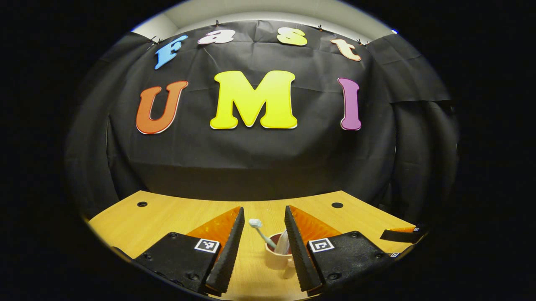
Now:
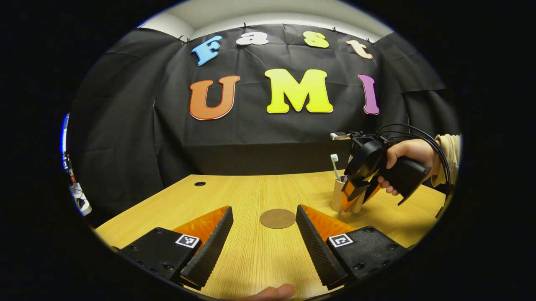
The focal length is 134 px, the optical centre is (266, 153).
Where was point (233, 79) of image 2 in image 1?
[180, 85]
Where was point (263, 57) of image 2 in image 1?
[219, 57]
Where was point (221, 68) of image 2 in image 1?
[174, 72]
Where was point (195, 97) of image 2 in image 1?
[142, 106]
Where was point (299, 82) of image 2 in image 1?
[255, 87]
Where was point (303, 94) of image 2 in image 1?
[258, 104]
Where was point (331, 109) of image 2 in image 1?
[294, 124]
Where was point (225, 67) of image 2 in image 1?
[177, 70]
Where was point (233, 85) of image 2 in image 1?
[179, 92]
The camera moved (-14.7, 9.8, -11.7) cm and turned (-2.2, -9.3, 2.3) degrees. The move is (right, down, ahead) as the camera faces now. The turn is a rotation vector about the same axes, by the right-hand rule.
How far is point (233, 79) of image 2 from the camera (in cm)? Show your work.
Same point in image 1: (180, 85)
Lens distortion: too large to triangulate
Depth ≈ 60.3 cm
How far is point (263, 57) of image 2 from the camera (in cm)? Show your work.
Same point in image 1: (219, 57)
Lens distortion: too large to triangulate
Depth ≈ 58.5 cm
